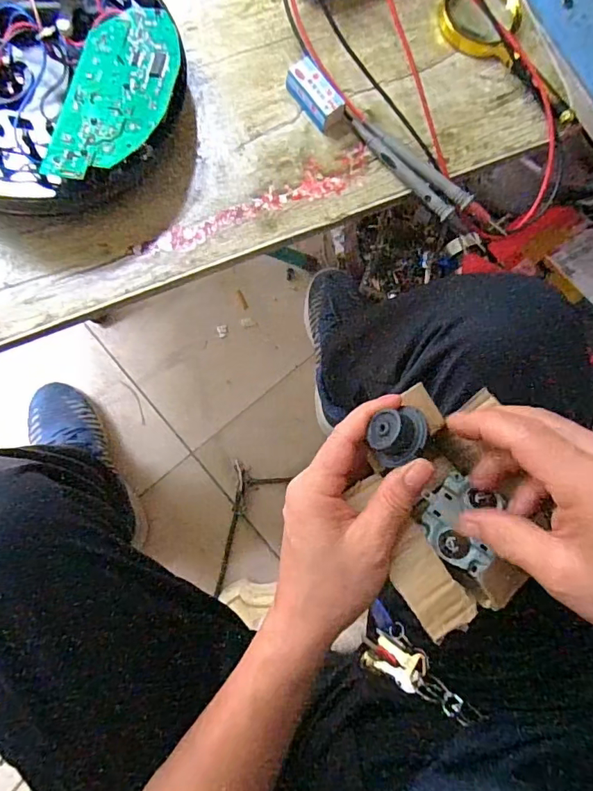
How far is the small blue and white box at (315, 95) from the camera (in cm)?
38.3
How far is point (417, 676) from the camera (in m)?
0.40
